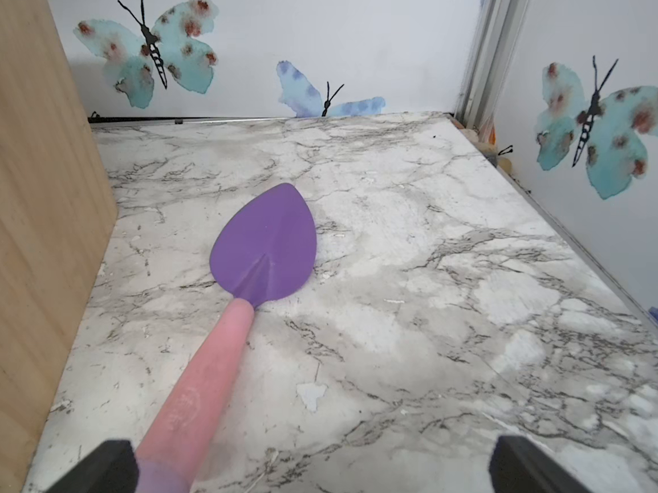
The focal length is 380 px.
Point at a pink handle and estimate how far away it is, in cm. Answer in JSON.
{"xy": [172, 448], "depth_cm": 14.5}
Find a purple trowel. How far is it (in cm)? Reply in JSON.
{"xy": [263, 249], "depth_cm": 26.7}
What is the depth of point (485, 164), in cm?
37.7
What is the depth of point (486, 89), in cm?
46.8
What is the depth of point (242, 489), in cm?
16.9
